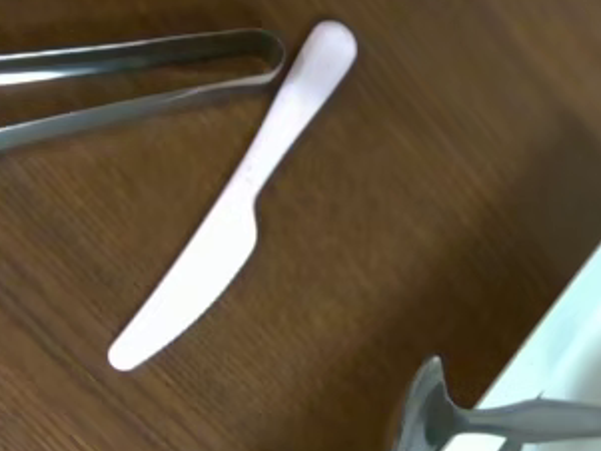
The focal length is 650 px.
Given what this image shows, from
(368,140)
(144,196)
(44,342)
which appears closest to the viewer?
(44,342)

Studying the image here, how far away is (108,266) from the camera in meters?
0.254

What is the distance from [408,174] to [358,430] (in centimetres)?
11.9

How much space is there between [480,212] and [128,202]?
0.533 ft

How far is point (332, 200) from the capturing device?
290 mm

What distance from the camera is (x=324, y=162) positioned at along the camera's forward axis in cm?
29.3

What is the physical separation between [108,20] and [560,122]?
0.750 ft

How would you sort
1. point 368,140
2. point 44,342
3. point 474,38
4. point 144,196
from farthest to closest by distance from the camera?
point 474,38
point 368,140
point 144,196
point 44,342

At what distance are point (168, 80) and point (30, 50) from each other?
50 millimetres

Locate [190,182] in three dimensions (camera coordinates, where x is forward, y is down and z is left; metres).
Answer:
(0.271, -0.017, 0.043)

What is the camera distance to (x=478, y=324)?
29.8cm

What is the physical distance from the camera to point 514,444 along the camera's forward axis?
28.4 centimetres

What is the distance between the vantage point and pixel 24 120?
0.257 m

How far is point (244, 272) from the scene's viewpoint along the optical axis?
0.885 feet

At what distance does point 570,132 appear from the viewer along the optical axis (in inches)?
13.53

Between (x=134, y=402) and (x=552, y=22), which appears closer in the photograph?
(x=134, y=402)

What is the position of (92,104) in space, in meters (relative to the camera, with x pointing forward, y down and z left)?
(0.266, -0.046, 0.079)

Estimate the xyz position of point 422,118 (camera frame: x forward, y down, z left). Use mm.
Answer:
(315, -52, -60)

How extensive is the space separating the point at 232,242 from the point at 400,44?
0.133m

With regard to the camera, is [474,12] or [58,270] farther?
[474,12]

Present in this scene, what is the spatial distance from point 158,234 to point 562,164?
0.212m

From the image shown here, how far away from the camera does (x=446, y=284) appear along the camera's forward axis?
0.977 feet

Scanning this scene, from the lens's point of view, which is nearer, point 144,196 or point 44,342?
point 44,342
